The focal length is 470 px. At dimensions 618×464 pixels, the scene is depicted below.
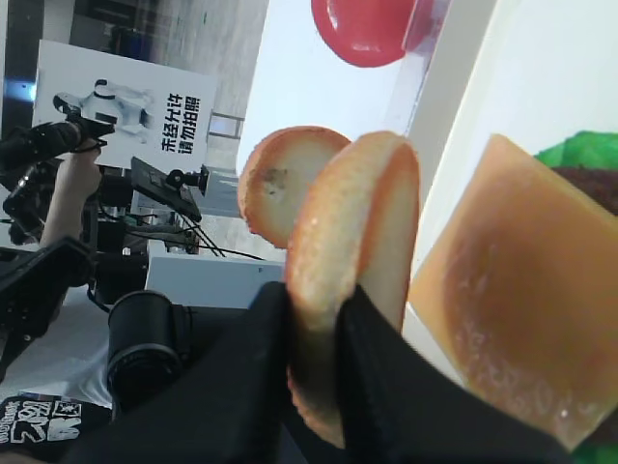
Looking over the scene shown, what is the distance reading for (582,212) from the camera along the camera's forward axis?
0.432ft

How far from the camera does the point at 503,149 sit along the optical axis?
17.3 cm

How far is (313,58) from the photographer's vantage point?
19.74 inches

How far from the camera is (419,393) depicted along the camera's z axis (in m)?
0.07

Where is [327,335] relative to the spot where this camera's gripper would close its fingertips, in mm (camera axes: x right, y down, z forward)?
(4, 2, -15)

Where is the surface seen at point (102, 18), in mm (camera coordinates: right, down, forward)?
(-2759, -2610, 6279)

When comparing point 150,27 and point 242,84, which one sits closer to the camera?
point 242,84

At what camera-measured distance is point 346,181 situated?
0.12 metres

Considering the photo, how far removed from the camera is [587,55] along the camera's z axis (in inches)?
8.25

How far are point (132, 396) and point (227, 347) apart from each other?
0.35 meters

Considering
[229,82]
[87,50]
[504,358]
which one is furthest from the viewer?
[229,82]

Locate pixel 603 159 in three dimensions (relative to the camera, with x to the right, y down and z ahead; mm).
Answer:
(104, -20, 169)

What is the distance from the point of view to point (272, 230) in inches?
13.21

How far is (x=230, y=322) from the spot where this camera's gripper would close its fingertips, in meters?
0.35

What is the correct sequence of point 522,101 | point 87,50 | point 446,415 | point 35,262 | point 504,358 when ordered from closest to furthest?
point 446,415 → point 504,358 → point 522,101 → point 35,262 → point 87,50

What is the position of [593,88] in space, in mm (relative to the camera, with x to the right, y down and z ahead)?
(122, -55, 205)

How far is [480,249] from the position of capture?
171 mm

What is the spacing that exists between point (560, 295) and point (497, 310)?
2.6 centimetres

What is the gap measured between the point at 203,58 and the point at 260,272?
4886 mm

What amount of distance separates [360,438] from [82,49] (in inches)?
109.20

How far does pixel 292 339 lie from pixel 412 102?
0.20 meters

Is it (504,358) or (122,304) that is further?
(122,304)

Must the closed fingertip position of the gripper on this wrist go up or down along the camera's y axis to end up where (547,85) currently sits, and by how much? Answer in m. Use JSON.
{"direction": "up", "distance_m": 0.088}

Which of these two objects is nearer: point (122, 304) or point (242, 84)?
point (122, 304)

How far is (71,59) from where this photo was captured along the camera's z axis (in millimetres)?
2422

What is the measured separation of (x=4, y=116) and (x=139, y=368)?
5040 millimetres

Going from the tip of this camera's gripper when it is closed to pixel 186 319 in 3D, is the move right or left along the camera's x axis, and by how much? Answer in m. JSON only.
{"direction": "left", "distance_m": 0.116}
